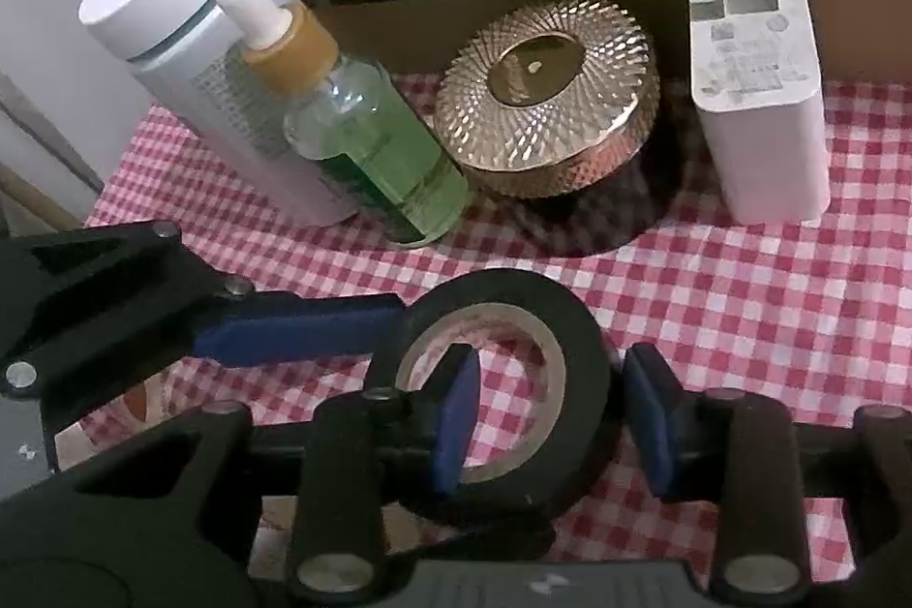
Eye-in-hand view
Question: which is deeper the gold-lidded jar at x=551, y=113 or the black tape roll at x=567, y=445
(A) the gold-lidded jar
(B) the black tape roll
Answer: A

Question: How much is the width of the gold-lidded jar at x=551, y=113?
(A) 15.6 centimetres
(B) 8.8 centimetres
(C) 5.0 centimetres
(D) 2.8 centimetres
Answer: C

